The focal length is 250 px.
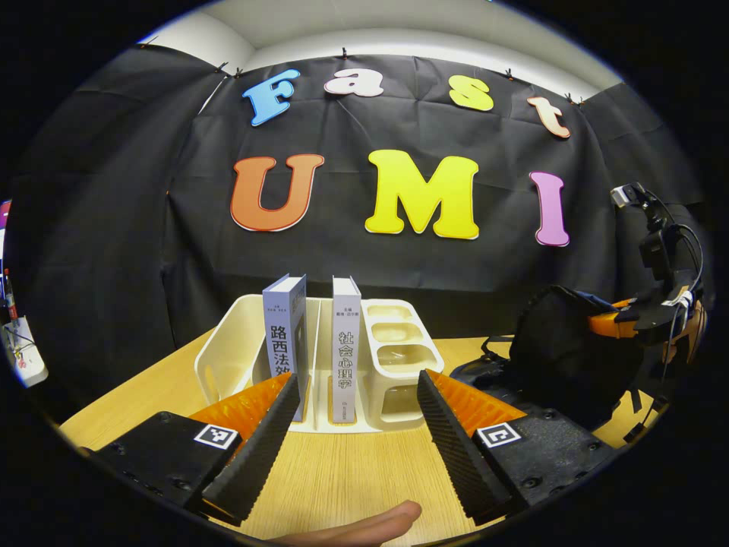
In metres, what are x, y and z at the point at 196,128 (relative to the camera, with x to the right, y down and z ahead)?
(-0.645, -0.647, 0.582)

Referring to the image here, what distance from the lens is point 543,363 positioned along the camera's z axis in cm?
30.9

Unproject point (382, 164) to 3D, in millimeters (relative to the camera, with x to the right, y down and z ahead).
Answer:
(55, -368, 647)

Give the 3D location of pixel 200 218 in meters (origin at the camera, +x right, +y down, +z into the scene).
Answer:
(-0.534, -0.208, 0.635)

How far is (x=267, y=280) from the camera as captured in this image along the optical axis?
2.226ft

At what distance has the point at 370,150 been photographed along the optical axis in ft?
2.12

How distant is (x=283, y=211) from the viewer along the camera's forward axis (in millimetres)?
661

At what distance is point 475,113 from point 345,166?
53.9cm

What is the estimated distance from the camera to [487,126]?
604 mm

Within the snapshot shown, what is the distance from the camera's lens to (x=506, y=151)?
606 mm

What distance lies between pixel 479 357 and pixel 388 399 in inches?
15.52

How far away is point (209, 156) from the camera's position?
24.36 inches

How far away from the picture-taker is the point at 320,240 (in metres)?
0.67

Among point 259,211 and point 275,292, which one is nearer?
point 275,292

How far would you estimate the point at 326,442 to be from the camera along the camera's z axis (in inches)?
10.33

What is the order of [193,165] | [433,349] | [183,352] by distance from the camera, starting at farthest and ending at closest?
[193,165]
[183,352]
[433,349]

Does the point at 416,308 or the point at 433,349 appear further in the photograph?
the point at 416,308

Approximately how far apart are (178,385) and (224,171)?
0.73 meters

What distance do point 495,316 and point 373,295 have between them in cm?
41.1

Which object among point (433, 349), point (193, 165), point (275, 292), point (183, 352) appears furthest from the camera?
point (193, 165)

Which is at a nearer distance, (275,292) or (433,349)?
(275,292)

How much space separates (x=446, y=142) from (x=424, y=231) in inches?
13.89

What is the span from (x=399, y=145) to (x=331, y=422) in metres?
0.81
